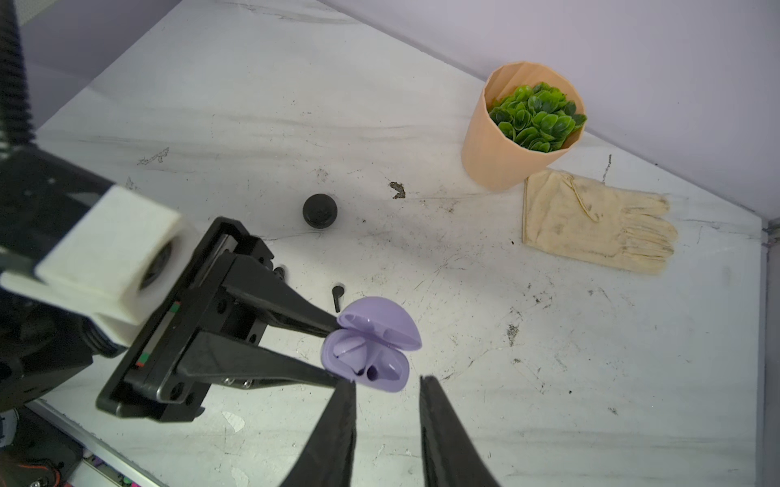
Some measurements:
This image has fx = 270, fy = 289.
### Would a 60 cm advance of the gripper push its fingertips past the spot where they're even with the round black case at (319, 212)?
yes

### Where the black earbud at (336, 297) currently is, that's where the round black case at (319, 212) should go; what's the move in the camera's left/right, up/down and forward/back directions? I need it in centimetres.
right: 2.8, down: 10.9, back: 2.7

